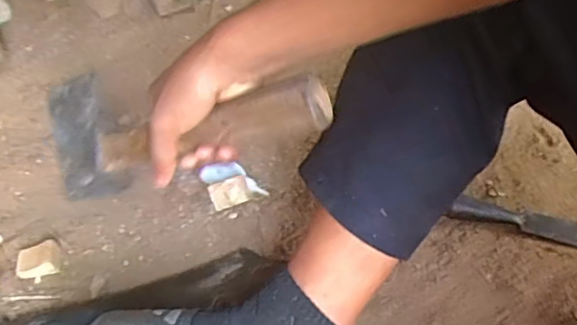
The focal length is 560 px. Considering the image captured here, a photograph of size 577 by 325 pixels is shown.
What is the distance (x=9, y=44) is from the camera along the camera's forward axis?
72.0 centimetres

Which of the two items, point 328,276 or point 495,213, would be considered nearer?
point 328,276

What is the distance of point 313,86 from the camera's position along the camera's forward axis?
35.7 cm

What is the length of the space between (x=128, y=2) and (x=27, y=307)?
41.5cm

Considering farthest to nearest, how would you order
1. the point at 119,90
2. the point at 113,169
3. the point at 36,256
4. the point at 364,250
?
the point at 119,90 > the point at 36,256 > the point at 113,169 > the point at 364,250

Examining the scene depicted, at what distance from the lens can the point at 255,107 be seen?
1.218 feet

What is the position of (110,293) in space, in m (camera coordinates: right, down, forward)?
(-0.183, 0.135, 0.574)

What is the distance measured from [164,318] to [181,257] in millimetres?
163

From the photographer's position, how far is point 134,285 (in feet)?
1.899

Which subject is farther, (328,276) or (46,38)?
(46,38)

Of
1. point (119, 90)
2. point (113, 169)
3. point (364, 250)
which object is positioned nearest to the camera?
point (364, 250)

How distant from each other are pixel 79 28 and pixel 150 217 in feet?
0.960

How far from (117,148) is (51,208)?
20.7cm

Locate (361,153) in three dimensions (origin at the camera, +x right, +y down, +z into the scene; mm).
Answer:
(54, -7, 412)

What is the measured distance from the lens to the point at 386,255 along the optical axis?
0.420 m

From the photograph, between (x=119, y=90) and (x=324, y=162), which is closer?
(x=324, y=162)

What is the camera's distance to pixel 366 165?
0.408m

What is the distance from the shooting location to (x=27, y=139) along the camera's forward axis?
65.6 centimetres

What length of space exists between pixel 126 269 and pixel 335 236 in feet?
0.896

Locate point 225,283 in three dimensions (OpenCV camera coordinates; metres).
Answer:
(-0.061, 0.119, 0.549)

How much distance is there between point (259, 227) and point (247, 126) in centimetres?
25.3

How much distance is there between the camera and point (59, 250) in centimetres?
58.7

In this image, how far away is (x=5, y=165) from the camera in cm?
64.3
